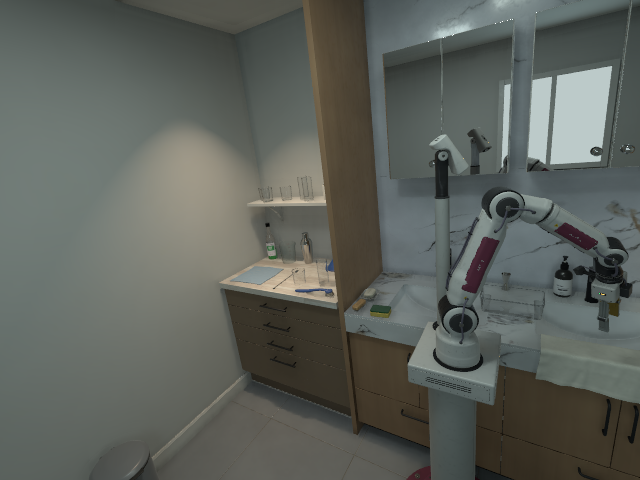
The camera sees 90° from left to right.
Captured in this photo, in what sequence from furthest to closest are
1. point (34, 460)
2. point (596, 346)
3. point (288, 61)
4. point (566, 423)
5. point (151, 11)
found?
1. point (288, 61)
2. point (151, 11)
3. point (34, 460)
4. point (566, 423)
5. point (596, 346)

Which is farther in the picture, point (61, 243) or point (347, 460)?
point (347, 460)

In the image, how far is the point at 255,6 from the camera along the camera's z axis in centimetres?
180.8

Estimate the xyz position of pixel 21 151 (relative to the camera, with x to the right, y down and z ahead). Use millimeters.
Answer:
(-1195, -354, 1291)

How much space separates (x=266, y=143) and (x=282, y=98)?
1.096 ft

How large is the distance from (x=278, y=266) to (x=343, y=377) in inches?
34.32

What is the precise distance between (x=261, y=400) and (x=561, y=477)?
1.705 meters

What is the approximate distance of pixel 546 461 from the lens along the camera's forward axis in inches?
54.31

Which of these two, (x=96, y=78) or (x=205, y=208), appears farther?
(x=205, y=208)

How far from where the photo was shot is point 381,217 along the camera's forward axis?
6.631ft

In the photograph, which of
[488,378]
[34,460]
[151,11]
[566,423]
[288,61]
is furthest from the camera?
[288,61]

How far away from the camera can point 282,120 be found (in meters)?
2.199

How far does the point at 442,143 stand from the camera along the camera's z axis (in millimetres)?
1097

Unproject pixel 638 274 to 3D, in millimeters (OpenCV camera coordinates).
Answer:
(1440, 156, 1458)

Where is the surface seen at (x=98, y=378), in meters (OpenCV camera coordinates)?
(-1.080, 0.675, 1.572)

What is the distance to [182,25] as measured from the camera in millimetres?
1859

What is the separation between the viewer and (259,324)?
2123 mm

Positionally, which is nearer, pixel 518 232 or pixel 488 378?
pixel 488 378

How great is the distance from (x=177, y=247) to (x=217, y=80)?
3.631 feet

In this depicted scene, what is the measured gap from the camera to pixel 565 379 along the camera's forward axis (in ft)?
3.976

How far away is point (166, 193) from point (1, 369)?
1028mm

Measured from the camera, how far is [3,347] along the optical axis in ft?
4.179

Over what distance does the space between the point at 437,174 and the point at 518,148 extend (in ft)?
2.264
